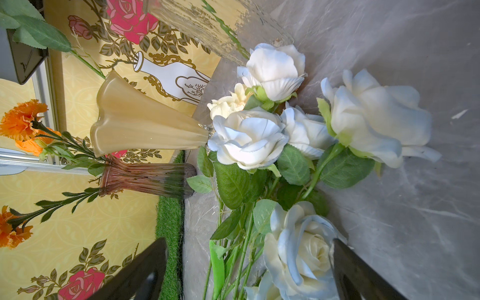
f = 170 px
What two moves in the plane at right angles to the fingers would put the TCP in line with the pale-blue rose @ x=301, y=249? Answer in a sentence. 0.049 m right and 0.053 m down should do it.
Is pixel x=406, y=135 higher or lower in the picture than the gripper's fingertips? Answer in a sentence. In the picture, pixel x=406, y=135 appears higher than the gripper's fingertips.
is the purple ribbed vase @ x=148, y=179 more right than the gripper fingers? No.
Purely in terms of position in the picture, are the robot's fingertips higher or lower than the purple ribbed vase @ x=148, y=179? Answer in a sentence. The robot's fingertips are lower in the picture.
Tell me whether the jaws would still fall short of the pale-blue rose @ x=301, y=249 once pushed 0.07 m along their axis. No.
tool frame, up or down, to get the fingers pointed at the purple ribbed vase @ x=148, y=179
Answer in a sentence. In the tool frame, pointing straight at the purple ribbed vase @ x=148, y=179 requires the gripper to move down.
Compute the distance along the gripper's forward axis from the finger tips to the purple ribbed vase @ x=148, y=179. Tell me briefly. 0.300 m forward.
